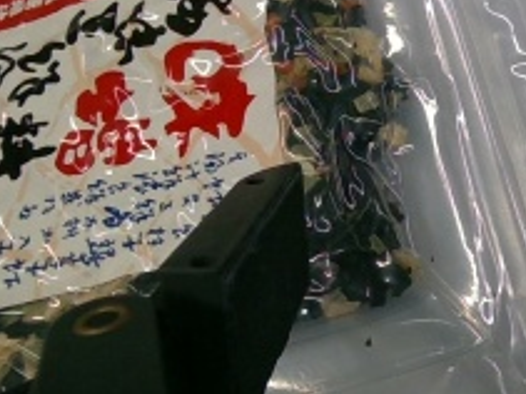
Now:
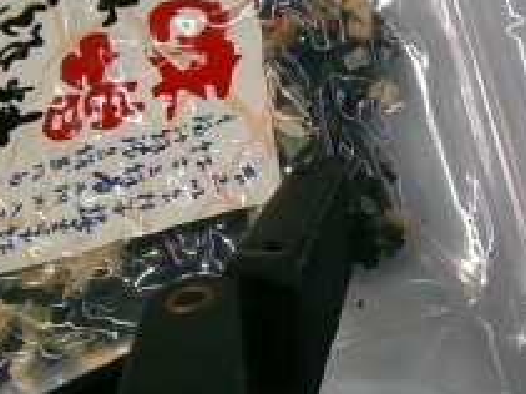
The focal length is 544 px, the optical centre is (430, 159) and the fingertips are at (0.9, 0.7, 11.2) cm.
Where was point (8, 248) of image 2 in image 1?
[14, 281]
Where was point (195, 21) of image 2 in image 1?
[210, 61]
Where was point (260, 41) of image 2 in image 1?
[273, 82]
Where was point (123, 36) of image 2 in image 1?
[138, 74]
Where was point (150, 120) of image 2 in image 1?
[163, 157]
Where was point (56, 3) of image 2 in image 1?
[73, 42]
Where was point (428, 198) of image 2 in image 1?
[436, 237]
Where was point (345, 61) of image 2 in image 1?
[355, 103]
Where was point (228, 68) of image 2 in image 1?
[240, 108]
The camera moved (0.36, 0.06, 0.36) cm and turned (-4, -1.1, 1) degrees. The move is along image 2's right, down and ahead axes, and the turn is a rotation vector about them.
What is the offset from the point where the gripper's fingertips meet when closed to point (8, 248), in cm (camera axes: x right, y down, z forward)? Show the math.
Same point in image 1: (14, 281)
Lens distortion: small
Corrected for the turn = (14, 281) rotated by (4, 1.1, -1) degrees = (37, 247)
Parallax in x = 37 − 8 = 29 px
Pixels from centre = 37 − 430 = -393 px
Depth = (focal length × move right − pixels from centre × move ahead) ÷ parallax = (544 × 0.36 − (-393) × 0.36) ÷ 29 = (195.84 − (-141.48)) ÷ 29 = 337.32 ÷ 29 = 11.6 cm
Right of the camera = (x − centre x) × depth ÷ focal length = (8 − 430) × 11.6 ÷ 544 = -9.0 cm
Down from the camera = (y − centre y) × depth ÷ focal length = (248 − 159) × 11.6 ÷ 544 = 1.9 cm
From the fingertips = (right, down, depth) − fingertips = (-9.0, 1.9, 11.6) − (0.9, 0.7, 11.2) = (-9.9, 1.2, 0.4) cm
Between the fingers? no
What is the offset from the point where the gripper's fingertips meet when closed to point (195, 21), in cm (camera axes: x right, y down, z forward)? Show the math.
Same point in image 1: (210, 61)
Lens distortion: small
Corrected for the turn = (210, 61) rotated by (4, 1.1, -1) degrees = (217, 26)
Parallax in x = 217 − 195 = 22 px
Pixels from centre = 217 − 430 = -213 px
Depth = (focal length × move right − pixels from centre × move ahead) ÷ parallax = (544 × 0.36 − (-213) × 0.36) ÷ 22 = (195.84 − (-76.68)) ÷ 22 = 272.52 ÷ 22 = 12.4 cm
Right of the camera = (x − centre x) × depth ÷ focal length = (195 − 430) × 12.4 ÷ 544 = -5.4 cm
Down from the camera = (y − centre y) × depth ÷ focal length = (21 − 159) × 12.4 ÷ 544 = -3.1 cm
From the fingertips = (right, down, depth) − fingertips = (-5.4, -3.1, 12.4) − (0.9, 0.7, 11.2) = (-6.3, -3.8, 1.2) cm
Between the fingers? no
